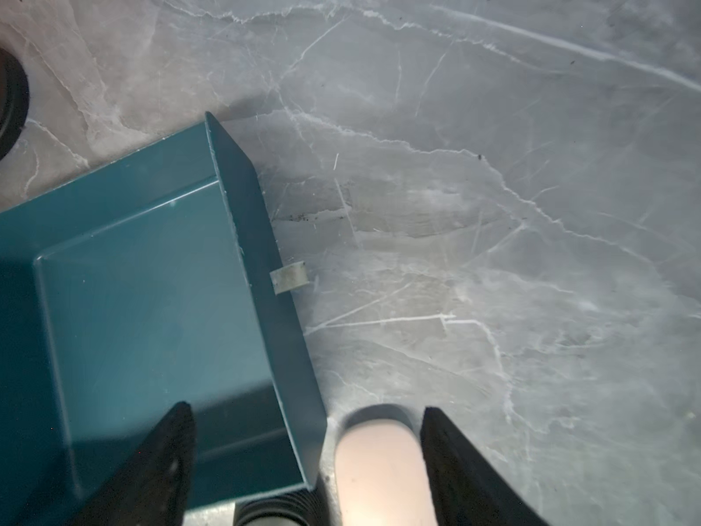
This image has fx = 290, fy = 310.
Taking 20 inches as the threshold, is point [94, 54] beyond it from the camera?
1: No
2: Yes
1
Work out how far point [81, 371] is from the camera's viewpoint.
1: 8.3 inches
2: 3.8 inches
1
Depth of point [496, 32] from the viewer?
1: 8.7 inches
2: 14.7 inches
1
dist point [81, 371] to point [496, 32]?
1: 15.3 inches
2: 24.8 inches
1
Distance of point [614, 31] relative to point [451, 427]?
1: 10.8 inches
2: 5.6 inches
1
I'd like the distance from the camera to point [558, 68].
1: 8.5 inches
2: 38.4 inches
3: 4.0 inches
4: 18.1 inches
1
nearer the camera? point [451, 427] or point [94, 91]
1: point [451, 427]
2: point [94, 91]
1
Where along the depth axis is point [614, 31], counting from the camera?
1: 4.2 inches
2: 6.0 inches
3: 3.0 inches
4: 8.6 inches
4
